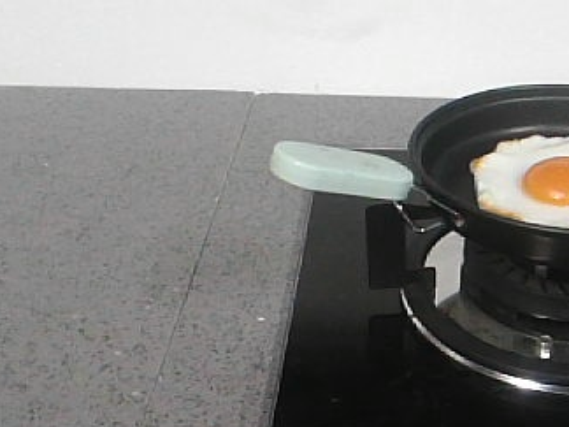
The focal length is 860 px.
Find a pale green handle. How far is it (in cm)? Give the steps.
Position in the image: (325, 169)
Edges: (270, 161), (413, 182)
Size in pixels = sqrt((413 - 270)^2 + (182 - 161)^2) = 145 px
Real size: about 6.3 cm
Depth = focal length * real size / size in pixels = 860 * 6.3 / 145 = 37.4 cm
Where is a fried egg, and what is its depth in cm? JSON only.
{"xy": [550, 180], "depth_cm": 42.6}
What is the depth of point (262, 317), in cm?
46.8
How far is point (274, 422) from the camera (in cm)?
40.0
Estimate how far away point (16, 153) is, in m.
0.61
